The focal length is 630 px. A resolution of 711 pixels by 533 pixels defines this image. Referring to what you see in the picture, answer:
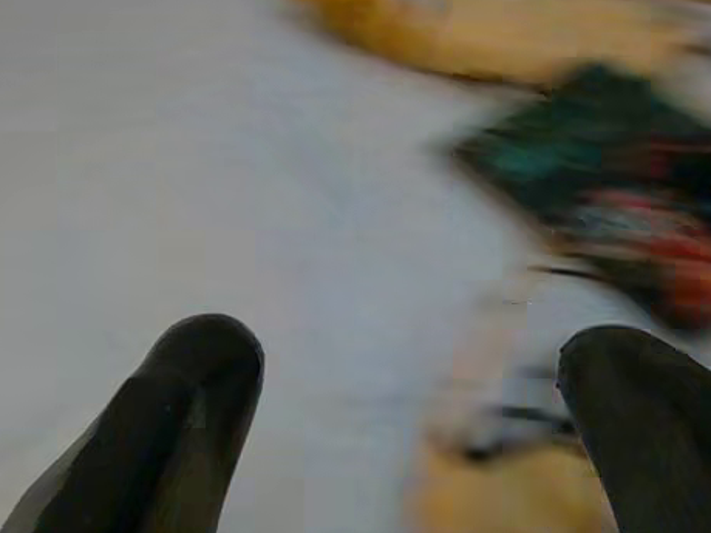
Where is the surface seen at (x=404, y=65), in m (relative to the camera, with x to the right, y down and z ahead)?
(0.038, -0.154, 0.495)

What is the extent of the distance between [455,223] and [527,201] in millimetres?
43

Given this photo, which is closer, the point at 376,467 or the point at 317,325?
the point at 376,467

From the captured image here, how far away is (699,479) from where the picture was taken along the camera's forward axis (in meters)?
0.07

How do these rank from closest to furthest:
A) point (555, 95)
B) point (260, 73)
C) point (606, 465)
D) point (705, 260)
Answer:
point (606, 465)
point (705, 260)
point (555, 95)
point (260, 73)

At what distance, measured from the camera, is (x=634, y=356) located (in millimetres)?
88

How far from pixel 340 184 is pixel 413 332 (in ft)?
0.41

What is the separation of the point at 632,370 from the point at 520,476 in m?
0.18

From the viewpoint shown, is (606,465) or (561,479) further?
(561,479)

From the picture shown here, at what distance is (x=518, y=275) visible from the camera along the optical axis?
1.051 feet

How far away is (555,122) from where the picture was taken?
15.94 inches

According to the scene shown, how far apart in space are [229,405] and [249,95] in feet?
1.39

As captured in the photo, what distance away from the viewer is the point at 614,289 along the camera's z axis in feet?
0.98

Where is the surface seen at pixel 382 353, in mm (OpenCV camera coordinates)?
(13, 41, 298)

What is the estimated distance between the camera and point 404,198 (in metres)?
0.38

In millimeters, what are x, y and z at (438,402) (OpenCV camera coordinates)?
(37, 61, 280)

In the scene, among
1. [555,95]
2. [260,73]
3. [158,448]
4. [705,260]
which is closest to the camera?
[158,448]

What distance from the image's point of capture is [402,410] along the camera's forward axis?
279 mm

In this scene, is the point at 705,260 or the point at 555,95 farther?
the point at 555,95

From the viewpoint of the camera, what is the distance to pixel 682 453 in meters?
0.07

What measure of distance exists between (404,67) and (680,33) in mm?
209

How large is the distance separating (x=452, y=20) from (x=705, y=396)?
0.46 meters

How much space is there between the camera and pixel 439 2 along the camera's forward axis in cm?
49.2
